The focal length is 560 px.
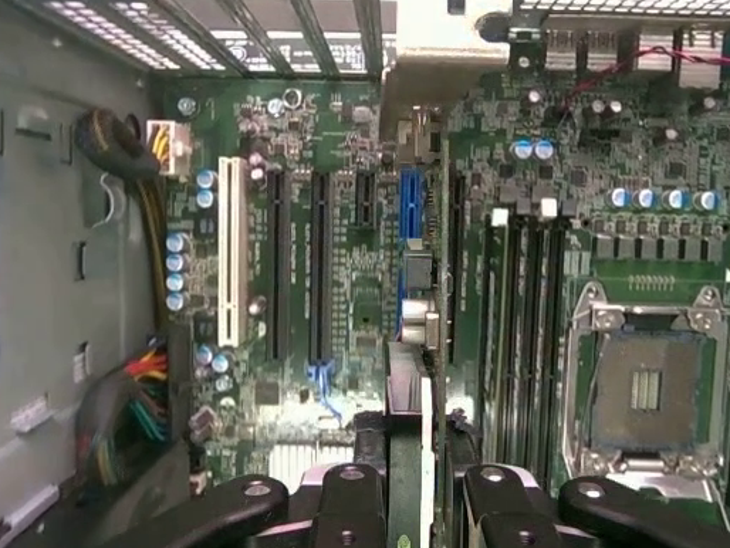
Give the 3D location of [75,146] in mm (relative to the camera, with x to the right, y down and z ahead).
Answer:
(-105, -47, 205)

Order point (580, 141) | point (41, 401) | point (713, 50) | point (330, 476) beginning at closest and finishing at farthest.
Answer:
point (330, 476) < point (41, 401) < point (713, 50) < point (580, 141)

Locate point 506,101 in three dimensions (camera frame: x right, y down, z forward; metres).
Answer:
(0.065, -0.080, 0.252)

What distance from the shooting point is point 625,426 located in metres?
0.27

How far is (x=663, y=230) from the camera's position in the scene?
0.839 ft

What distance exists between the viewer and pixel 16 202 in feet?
0.57

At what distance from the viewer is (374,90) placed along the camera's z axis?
257 mm

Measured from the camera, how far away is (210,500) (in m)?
0.10

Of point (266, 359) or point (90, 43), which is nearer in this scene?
point (90, 43)

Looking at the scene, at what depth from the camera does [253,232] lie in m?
0.27

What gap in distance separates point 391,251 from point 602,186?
10.3 centimetres

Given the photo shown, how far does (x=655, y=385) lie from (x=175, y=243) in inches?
9.34

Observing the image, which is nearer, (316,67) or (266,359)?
(316,67)

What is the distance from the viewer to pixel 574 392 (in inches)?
10.46

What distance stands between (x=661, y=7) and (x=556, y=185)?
8.3cm

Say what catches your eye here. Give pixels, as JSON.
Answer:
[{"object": "gpu", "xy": [415, 334]}]

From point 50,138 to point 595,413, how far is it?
0.26m

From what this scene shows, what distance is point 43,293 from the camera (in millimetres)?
191
